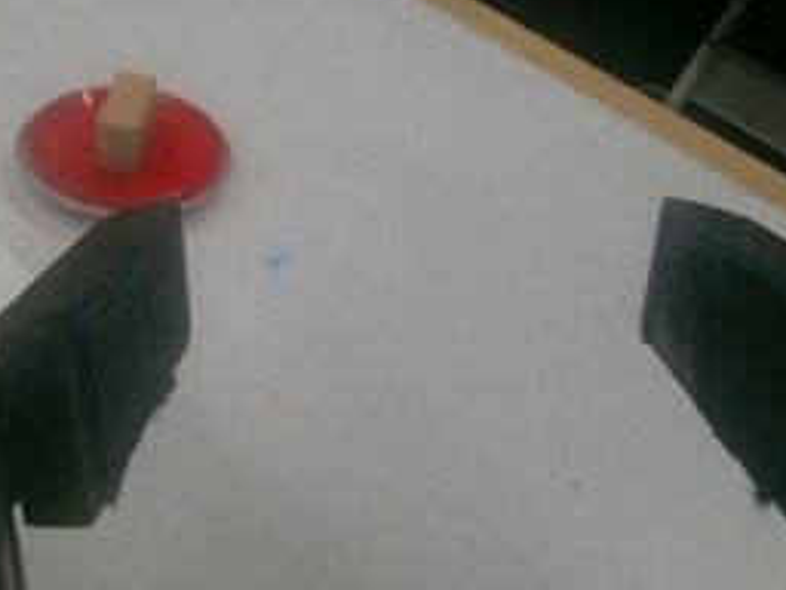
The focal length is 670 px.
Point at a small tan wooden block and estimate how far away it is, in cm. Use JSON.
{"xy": [124, 124], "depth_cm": 23.3}
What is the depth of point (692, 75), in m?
1.539
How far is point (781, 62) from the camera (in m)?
1.420
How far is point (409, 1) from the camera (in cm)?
47.3
